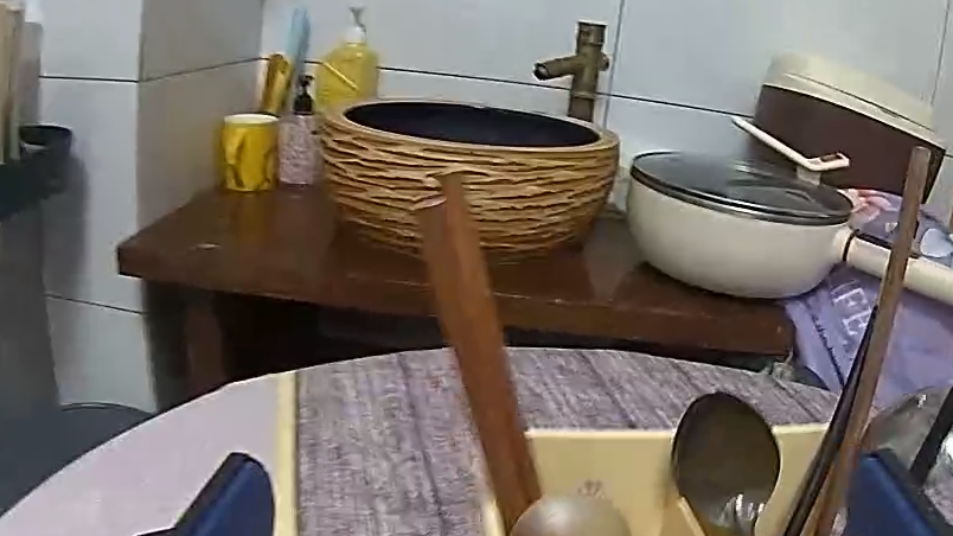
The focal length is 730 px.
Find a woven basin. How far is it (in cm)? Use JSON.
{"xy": [539, 176], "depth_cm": 79.2}
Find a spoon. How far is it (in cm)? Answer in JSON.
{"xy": [723, 454], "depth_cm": 23.2}
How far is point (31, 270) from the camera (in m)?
0.781
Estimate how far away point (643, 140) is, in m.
1.204
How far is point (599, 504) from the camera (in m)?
0.192
